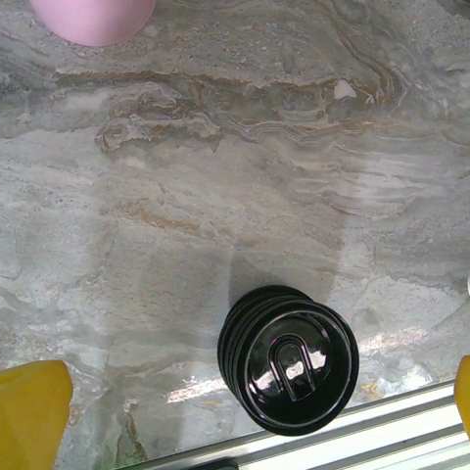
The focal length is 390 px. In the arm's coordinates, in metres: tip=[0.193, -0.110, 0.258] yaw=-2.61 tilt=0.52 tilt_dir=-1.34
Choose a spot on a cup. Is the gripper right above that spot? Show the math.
Cup: pixel (84, 22)
Spot straight below the gripper: (213, 290)
Offset right in the image ≈ -0.100 m
Offset up in the image ≈ 0.207 m
Image right, in the arm's axes = (cos(yaw), sin(yaw)) = (cos(-2.61), sin(-2.61)) = (-0.862, -0.507)
Image up, in the arm's axes = (-sin(yaw), cos(yaw)) = (0.507, -0.862)
Move = offset right · image right + offset up · image up = -0.100 · (-0.862, -0.507) + 0.207 · (0.507, -0.862) = (0.191, -0.128) m
New position = tip + move = (0.193, -0.110) + (0.191, -0.128) = (0.384, -0.238) m
Length of the move = √(0.191² + (-0.128)²) = 0.230 m
Lined up (within 0.02 m)? 0.230 ≥ 0.02, so no
